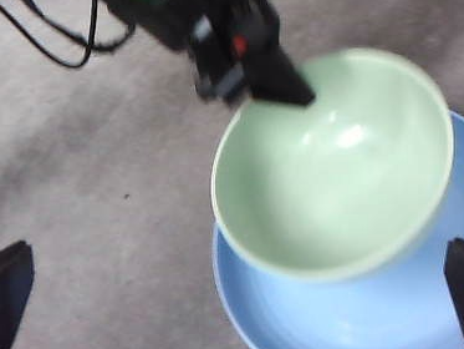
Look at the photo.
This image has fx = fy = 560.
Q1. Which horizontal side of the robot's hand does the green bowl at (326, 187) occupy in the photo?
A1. Right

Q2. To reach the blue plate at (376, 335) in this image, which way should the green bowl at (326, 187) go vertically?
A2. Down

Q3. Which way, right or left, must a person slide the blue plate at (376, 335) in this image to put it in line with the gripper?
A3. Left

